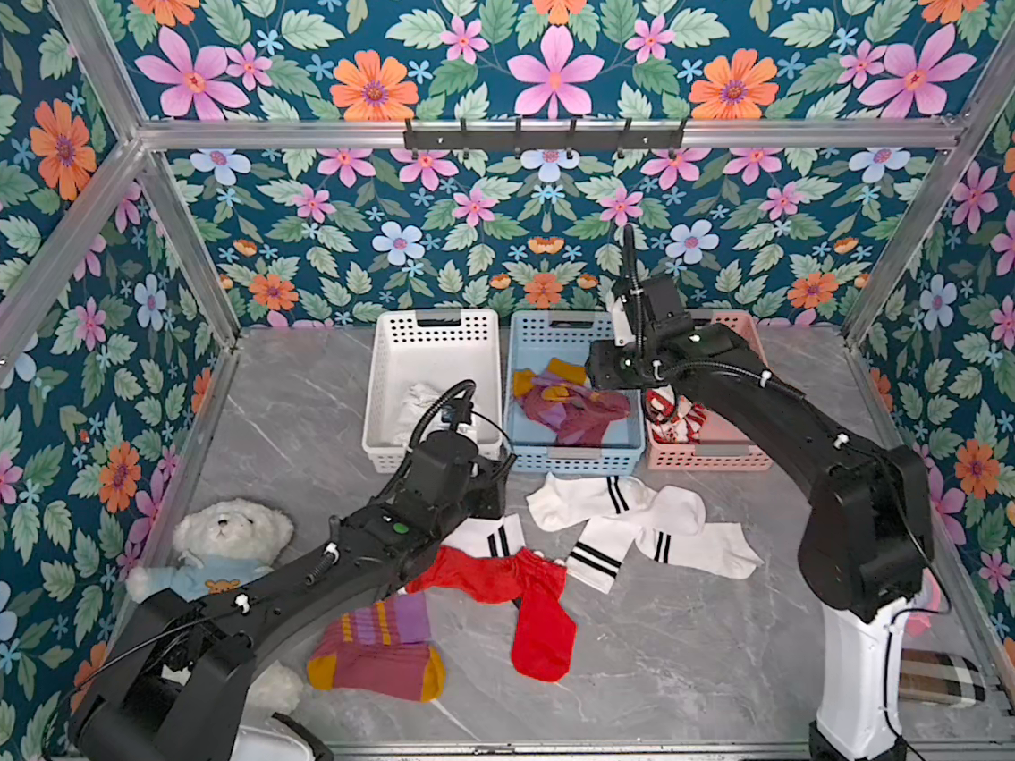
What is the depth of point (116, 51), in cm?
87.2
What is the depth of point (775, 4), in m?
0.828
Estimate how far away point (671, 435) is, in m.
1.018
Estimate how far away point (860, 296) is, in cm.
119.8
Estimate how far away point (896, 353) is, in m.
1.150
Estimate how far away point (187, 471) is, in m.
1.089
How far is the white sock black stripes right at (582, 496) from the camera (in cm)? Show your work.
Physical size ≈ 16.8 cm
Opposite edges: (528, 509), (636, 482)
Size in pixels = sqrt((636 - 528)^2 + (509 - 482)^2) = 111 px
Focal length ≈ 650 px
Distance = focal length * physical size / size in pixels = 650 * 16.8 / 111 = 98.4 cm
